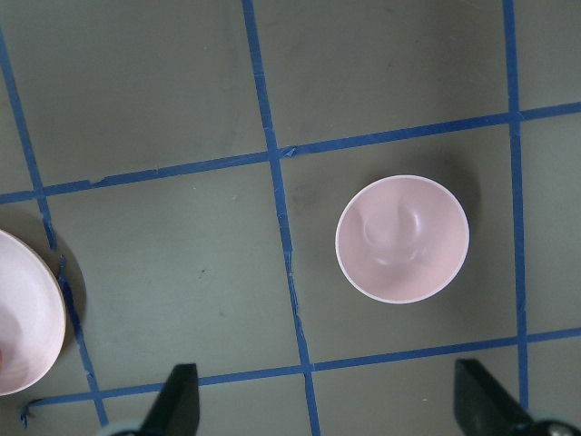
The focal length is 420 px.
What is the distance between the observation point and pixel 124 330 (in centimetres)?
45.3

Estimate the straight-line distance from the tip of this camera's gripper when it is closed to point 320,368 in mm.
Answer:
319

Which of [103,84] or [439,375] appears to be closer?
[103,84]

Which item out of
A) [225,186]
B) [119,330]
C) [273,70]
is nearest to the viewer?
[273,70]

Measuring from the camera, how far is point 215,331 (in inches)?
17.81

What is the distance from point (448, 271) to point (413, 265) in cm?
3.9

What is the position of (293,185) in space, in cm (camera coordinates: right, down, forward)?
(0.2, -3.3, 41.6)

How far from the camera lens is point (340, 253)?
38.5 centimetres

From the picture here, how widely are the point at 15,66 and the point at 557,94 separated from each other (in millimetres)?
509

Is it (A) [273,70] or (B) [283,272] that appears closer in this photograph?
(A) [273,70]

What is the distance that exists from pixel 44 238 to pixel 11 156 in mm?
86

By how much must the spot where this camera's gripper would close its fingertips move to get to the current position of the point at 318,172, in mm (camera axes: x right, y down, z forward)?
(14, -104, 252)

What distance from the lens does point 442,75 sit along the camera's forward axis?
0.390 meters

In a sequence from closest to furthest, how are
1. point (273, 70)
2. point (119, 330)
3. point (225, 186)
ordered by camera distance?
1. point (273, 70)
2. point (225, 186)
3. point (119, 330)

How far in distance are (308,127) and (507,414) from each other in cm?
32.6

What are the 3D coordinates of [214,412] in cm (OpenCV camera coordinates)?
(-8.7, 21.8, 47.6)

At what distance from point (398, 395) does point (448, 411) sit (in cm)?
6.1

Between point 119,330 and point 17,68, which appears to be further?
point 119,330

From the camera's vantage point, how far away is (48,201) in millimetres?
423

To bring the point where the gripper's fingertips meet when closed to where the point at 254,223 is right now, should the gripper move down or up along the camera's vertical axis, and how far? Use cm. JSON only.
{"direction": "up", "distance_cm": 5.3}

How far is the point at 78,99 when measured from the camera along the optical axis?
401 millimetres

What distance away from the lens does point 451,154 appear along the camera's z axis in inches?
16.00

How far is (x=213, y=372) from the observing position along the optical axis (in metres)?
0.464

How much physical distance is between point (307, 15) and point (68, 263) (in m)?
0.342

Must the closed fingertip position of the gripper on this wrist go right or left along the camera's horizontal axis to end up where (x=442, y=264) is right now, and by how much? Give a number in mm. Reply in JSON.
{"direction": "right", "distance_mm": 129}

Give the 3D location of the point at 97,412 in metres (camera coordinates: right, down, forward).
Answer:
(-0.221, 0.220, 0.477)

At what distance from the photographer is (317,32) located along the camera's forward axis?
383 millimetres
